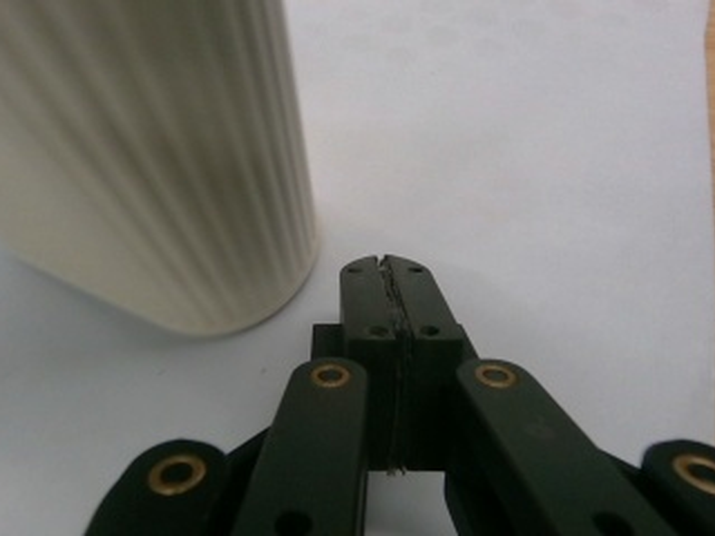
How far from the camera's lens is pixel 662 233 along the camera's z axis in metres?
0.13

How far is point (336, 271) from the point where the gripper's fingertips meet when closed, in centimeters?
2.1

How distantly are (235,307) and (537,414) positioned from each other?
0.07 meters

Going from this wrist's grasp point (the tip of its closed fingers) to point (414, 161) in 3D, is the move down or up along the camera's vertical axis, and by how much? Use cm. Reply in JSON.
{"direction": "up", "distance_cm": 3.8}

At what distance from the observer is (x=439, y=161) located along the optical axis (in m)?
0.15

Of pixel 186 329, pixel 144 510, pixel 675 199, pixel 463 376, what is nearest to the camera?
pixel 144 510

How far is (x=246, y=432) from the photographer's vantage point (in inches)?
4.39

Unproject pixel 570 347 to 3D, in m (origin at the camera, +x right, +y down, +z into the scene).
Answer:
(0.051, 0.019, 0.119)

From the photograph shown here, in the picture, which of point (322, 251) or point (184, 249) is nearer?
point (184, 249)

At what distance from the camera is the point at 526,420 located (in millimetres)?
62

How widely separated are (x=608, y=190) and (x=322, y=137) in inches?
3.35

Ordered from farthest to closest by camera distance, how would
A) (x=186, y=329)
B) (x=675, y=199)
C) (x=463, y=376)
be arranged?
(x=675, y=199) > (x=186, y=329) > (x=463, y=376)

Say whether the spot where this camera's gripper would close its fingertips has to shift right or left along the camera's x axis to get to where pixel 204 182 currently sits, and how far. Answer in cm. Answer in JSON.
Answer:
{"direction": "left", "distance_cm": 2.8}

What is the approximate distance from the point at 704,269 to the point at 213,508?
13.3 cm

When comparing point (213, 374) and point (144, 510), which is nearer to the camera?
point (144, 510)

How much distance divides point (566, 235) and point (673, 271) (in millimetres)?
27

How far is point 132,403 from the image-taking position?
4.52 inches

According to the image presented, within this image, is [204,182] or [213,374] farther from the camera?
[213,374]

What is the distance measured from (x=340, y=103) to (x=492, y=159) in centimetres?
5.2

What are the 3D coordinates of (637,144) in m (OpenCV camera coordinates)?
(0.084, -0.037, 0.148)

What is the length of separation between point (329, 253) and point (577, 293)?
0.213ft

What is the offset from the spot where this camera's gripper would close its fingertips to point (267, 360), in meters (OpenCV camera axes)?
(-0.027, 0.017, 0.007)

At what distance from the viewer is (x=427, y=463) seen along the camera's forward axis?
3.01 inches

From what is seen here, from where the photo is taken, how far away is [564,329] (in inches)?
4.79

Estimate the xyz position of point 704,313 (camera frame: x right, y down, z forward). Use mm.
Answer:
(86, 11, 122)

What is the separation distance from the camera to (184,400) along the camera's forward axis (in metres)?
0.12

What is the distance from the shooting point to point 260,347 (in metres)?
0.12
